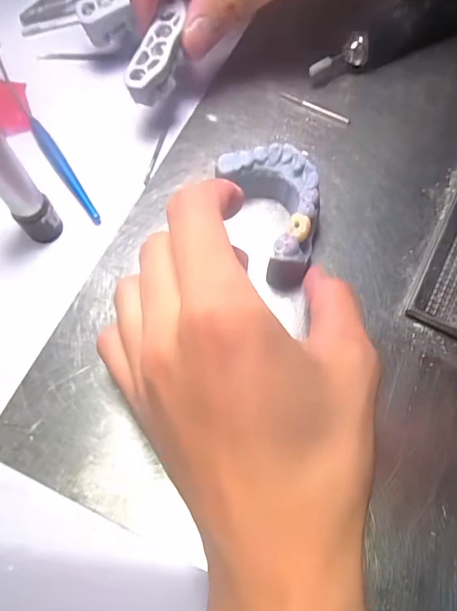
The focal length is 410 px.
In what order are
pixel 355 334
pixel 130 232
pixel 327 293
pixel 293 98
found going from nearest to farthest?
pixel 355 334
pixel 327 293
pixel 130 232
pixel 293 98

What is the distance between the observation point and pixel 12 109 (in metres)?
0.26

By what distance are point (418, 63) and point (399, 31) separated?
0.02m

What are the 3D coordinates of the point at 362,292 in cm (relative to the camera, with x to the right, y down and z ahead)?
(6.9, -0.4, 21.2)

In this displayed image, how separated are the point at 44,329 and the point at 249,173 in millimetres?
126

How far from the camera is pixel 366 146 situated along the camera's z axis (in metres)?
0.25

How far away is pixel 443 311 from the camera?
199 mm

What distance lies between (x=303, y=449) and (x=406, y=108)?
22.7cm

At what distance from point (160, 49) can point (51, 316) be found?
140 millimetres

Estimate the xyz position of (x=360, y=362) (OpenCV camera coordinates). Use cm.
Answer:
(4.6, 2.1, 13.8)

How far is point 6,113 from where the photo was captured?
256 millimetres

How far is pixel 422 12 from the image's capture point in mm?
260

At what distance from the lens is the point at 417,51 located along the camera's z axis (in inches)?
10.94

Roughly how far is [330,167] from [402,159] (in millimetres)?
41

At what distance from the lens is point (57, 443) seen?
18.2 cm

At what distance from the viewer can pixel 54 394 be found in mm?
192

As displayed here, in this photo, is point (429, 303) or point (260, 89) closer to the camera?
point (429, 303)

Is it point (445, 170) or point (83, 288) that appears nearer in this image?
point (83, 288)

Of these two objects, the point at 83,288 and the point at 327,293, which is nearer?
the point at 327,293

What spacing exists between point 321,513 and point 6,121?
0.26m

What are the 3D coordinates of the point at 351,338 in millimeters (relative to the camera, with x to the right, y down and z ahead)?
(44, 13, 146)

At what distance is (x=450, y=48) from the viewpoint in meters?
0.28

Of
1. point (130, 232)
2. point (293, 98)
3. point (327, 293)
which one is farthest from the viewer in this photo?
point (293, 98)
